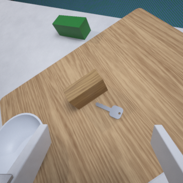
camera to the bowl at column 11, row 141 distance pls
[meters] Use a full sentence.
In camera coordinates, the bowl at column 11, row 141 has a depth of 0.237 m.
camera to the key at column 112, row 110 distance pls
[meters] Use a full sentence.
In camera coordinates, the key at column 112, row 110 has a depth of 0.205 m.
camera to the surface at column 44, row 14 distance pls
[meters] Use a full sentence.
In camera coordinates, the surface at column 44, row 14 has a depth of 0.423 m.
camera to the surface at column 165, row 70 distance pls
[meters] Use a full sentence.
In camera coordinates, the surface at column 165, row 70 has a depth of 0.209 m.
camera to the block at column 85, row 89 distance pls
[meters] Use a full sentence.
In camera coordinates, the block at column 85, row 89 has a depth of 0.195 m.
